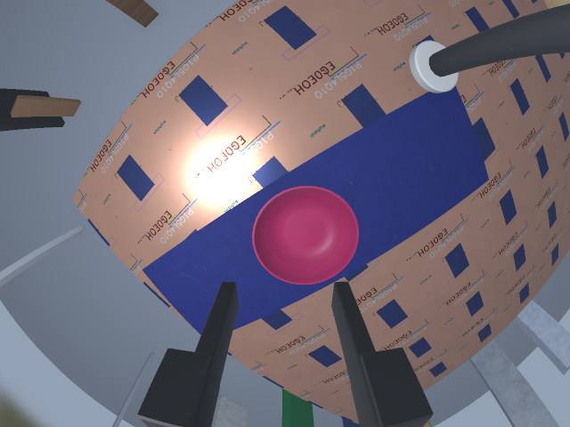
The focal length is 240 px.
**From the camera, how far is the bowl at pixel x=305, y=235?
A: 18.9 centimetres B: 38.0 centimetres C: 76.5 centimetres D: 154.0 centimetres**
B

**Do you think pixel x=118, y=100 or pixel x=179, y=91 is closer to the camera?
A: pixel x=118, y=100 B: pixel x=179, y=91**
B

**In terms of depth, which comes first from the camera: pixel x=419, y=366 or pixel x=297, y=277?
A: pixel x=419, y=366 B: pixel x=297, y=277**
B

